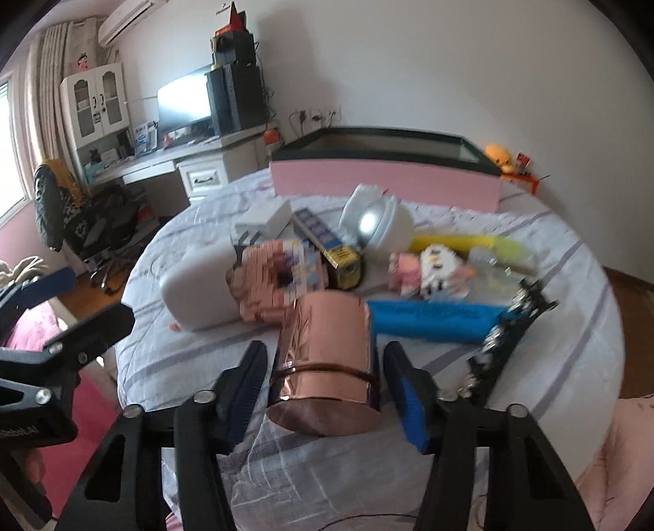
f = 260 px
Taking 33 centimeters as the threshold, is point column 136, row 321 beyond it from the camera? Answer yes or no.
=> No
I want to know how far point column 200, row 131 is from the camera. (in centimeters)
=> 136.2 centimeters
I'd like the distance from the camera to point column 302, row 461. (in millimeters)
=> 85 millimeters
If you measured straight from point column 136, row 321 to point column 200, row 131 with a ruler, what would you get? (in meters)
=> 1.651 meters
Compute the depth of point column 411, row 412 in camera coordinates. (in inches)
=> 2.9 inches
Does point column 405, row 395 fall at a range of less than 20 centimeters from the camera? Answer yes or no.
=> Yes
